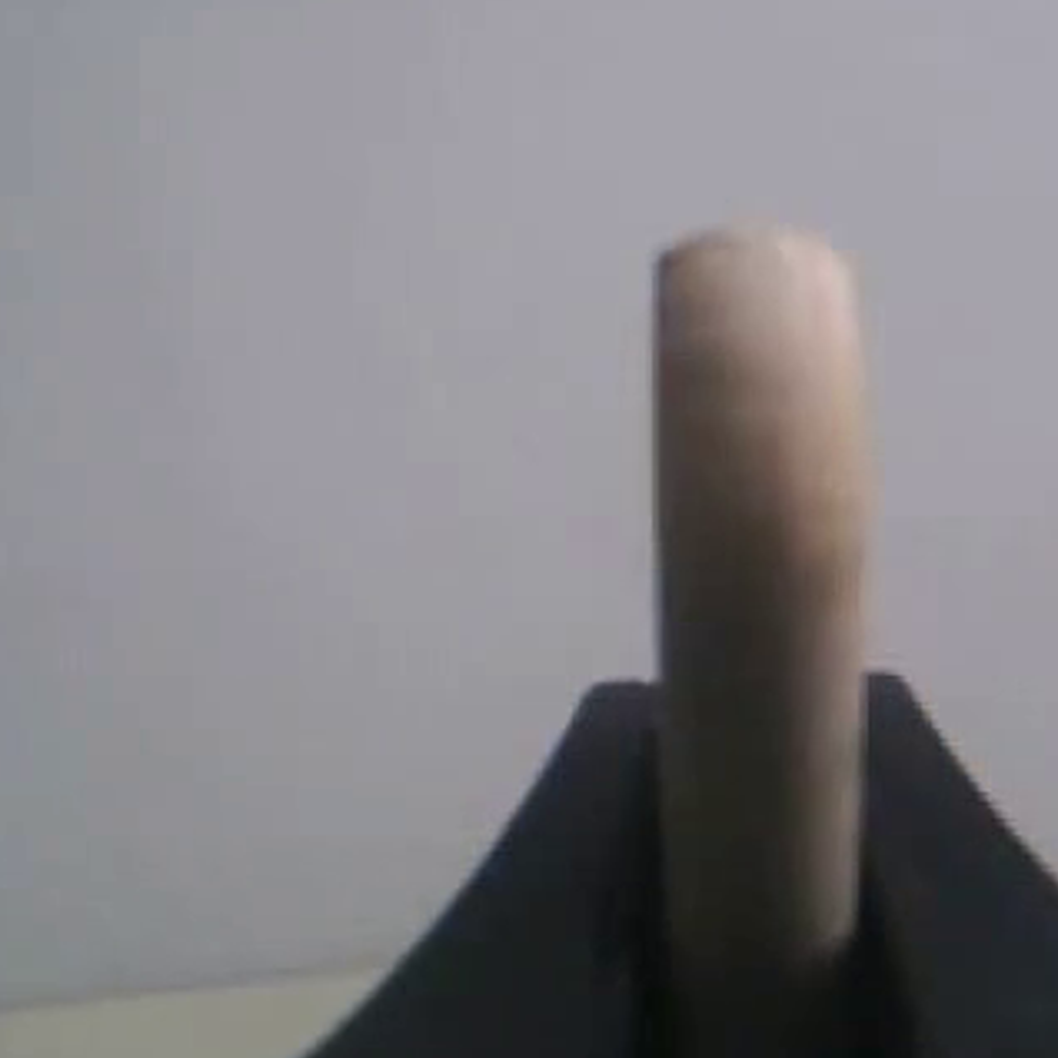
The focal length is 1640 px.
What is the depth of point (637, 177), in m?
0.516
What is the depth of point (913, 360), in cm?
54.8
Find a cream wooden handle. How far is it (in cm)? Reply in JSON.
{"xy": [760, 477], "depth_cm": 8.1}
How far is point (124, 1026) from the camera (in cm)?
57.3
